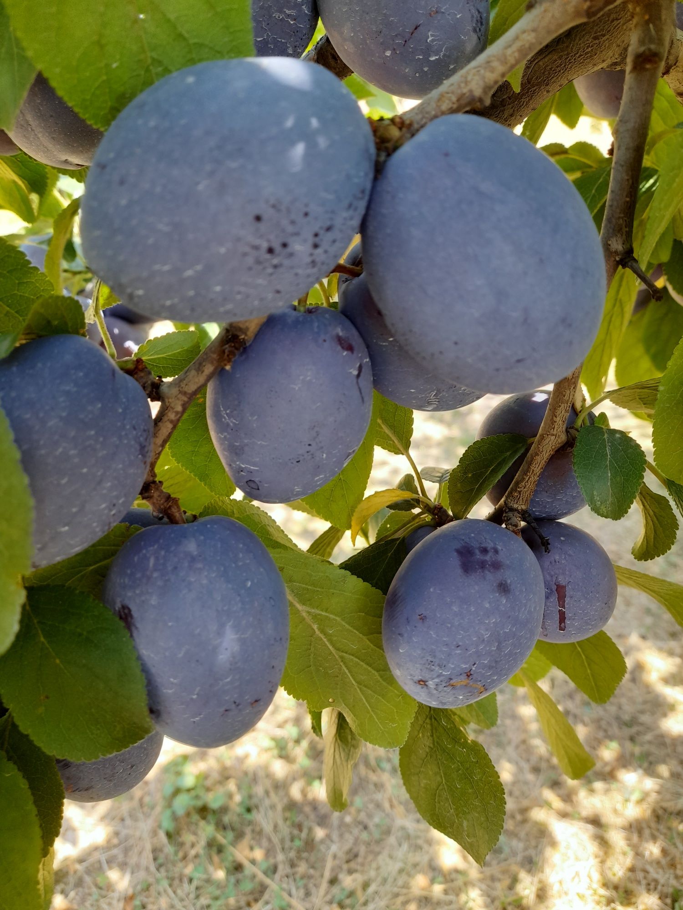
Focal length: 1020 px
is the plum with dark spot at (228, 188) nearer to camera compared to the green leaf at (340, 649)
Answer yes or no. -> yes
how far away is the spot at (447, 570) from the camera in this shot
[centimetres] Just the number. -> 21.5
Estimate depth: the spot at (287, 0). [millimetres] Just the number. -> 200
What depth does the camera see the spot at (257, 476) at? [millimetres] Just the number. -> 183
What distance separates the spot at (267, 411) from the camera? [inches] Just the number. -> 6.9
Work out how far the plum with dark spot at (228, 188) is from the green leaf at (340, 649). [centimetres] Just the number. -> 11.7
